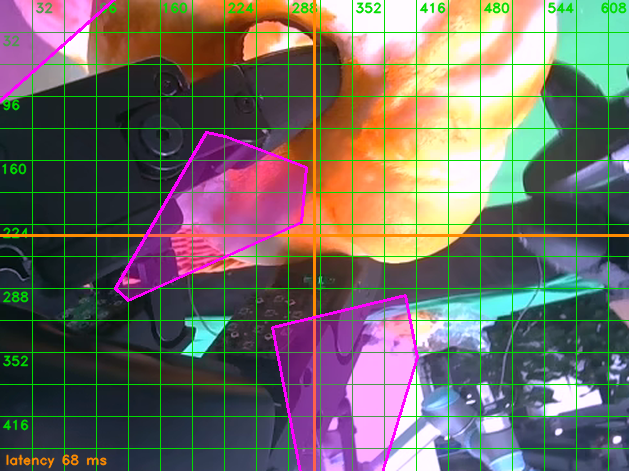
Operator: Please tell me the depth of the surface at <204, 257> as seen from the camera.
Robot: approx. 17.0 in
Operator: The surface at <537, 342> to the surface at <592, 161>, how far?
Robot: approx. 153.2 in
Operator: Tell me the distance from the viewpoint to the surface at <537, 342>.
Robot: approx. 144.7 in
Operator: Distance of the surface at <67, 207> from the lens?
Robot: approx. 2.7 in
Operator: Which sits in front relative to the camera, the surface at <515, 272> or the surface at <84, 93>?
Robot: the surface at <84, 93>
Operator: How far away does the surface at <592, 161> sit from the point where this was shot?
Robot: approx. 7.1 in
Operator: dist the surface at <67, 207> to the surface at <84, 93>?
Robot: approx. 0.7 in
